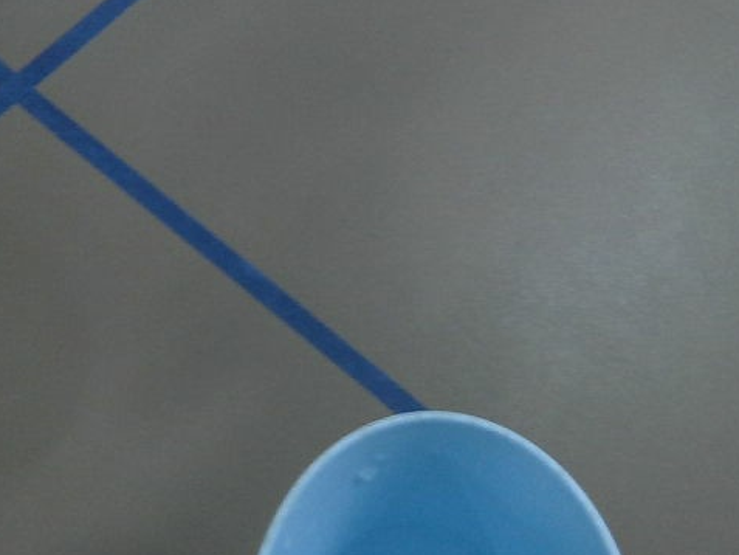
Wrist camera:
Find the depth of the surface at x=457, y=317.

Approximately 301 millimetres

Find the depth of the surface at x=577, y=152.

Approximately 334 millimetres

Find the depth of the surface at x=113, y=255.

Approximately 281 millimetres

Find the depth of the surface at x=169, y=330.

Approximately 277 millimetres

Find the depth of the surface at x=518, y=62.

Approximately 343 millimetres

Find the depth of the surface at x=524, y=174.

Approximately 326 millimetres

